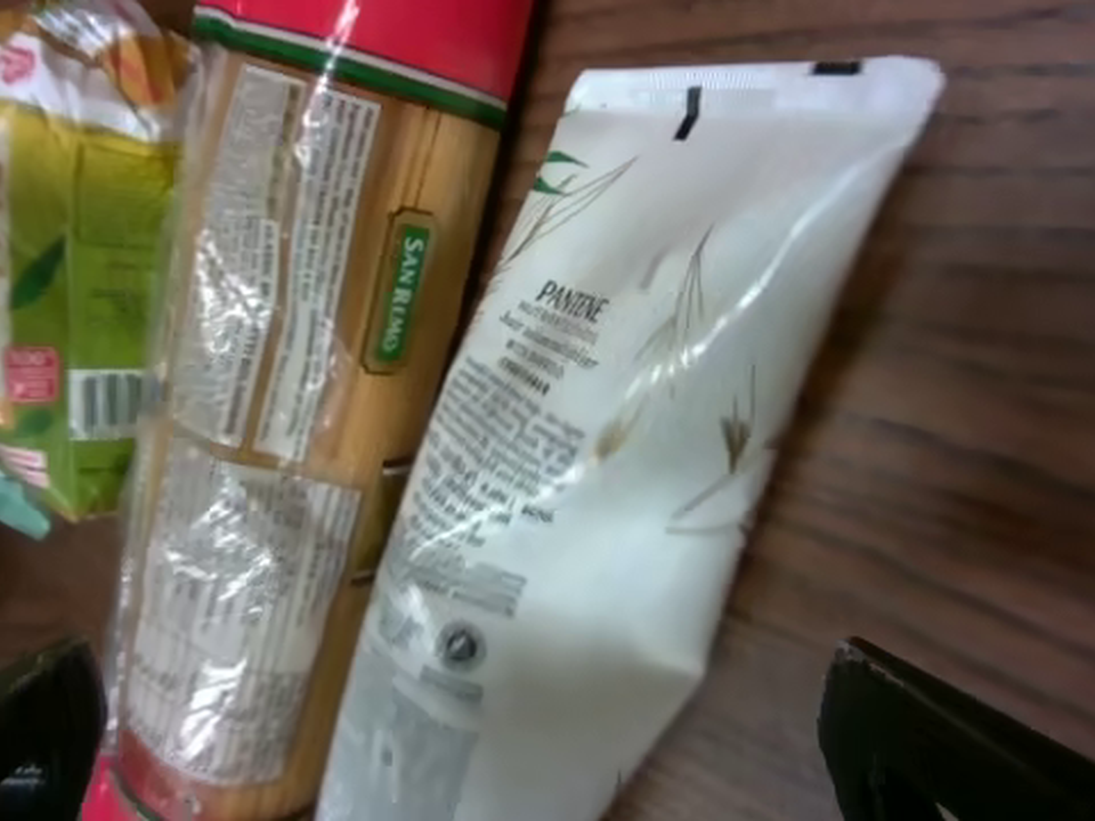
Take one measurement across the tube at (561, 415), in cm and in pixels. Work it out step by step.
Real span ~ 5.7 cm
Opposite edges: (449, 369), (760, 496)
Span in the image = sqrt((760 - 449)**2 + (496 - 369)**2) = 336 px
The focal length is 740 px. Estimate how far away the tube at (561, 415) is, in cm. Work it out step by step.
Distance = focal length * real span / span in the image = 740 * 5.7 / 336 = 12.6 cm
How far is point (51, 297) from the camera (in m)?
0.196
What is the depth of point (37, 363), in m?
0.196
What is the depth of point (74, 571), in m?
0.277
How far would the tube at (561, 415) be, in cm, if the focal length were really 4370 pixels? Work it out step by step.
Distance = focal length * real span / span in the image = 4370 * 5.7 / 336 = 74.1 cm
